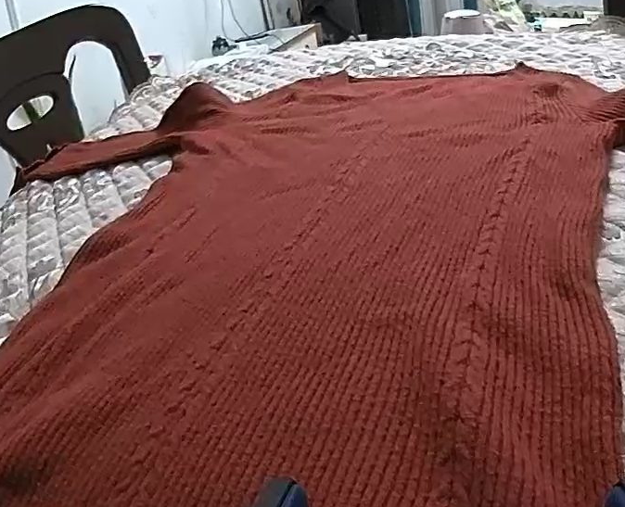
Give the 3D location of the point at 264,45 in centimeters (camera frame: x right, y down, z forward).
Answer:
(-28.4, -106.0, 279.8)

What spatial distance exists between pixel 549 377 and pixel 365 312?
8.3cm

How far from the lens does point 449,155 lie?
0.366 metres

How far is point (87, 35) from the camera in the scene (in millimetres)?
746

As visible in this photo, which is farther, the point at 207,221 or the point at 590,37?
the point at 590,37

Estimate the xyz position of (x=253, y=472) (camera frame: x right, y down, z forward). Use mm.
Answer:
(-21, 70, 177)

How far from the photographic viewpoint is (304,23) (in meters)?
3.771

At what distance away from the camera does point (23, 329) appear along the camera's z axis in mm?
302

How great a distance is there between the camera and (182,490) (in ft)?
0.584

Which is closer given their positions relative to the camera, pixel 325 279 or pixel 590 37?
pixel 325 279

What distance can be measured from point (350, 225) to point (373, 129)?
15.5cm

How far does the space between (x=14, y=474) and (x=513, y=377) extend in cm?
19.9

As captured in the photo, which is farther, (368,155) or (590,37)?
(590,37)

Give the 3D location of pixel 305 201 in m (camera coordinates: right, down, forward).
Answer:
(-0.005, -0.031, 0.344)

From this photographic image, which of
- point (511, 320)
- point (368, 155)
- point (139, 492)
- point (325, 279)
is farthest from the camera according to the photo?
point (368, 155)

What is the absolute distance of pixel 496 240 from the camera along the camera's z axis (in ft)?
0.865

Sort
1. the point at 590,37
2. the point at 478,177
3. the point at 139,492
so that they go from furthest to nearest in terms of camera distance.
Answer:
the point at 590,37
the point at 478,177
the point at 139,492

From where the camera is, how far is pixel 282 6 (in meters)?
3.585

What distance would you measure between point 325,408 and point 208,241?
0.164 m

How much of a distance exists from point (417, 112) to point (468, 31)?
1.203m

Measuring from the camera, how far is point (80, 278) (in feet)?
1.086

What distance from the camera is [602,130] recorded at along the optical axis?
34.4 centimetres

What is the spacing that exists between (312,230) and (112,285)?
11.6cm
